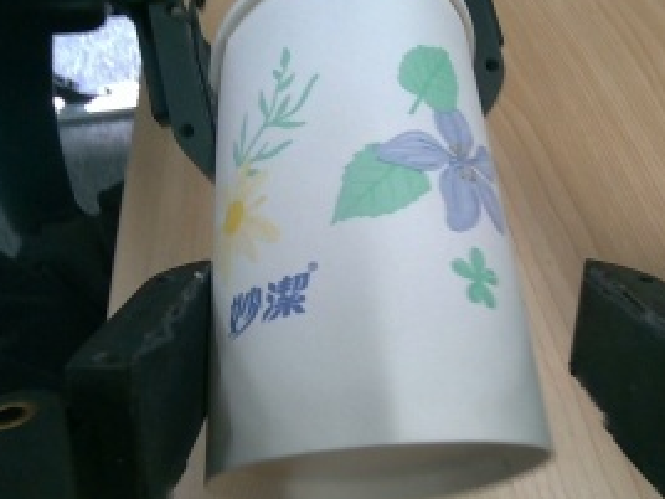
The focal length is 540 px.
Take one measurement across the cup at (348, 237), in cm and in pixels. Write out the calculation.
Real span: about 5.6 cm
Edges: (214, 237), (509, 237)
Span in the image = 509 - 214 = 295 px
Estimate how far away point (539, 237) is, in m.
0.26
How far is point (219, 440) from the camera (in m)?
0.08
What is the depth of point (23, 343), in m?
0.30
